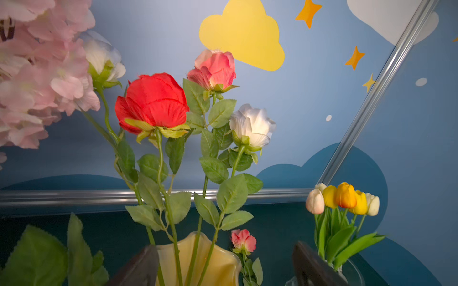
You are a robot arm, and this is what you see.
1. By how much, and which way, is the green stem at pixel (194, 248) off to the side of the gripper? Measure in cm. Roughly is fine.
Left: 5 centimetres
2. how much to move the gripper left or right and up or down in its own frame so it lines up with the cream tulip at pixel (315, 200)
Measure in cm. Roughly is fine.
Right: 17 centimetres; down: 13 centimetres
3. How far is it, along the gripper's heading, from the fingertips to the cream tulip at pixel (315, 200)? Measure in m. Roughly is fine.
0.18 metres
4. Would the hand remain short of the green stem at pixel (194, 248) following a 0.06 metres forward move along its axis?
Yep
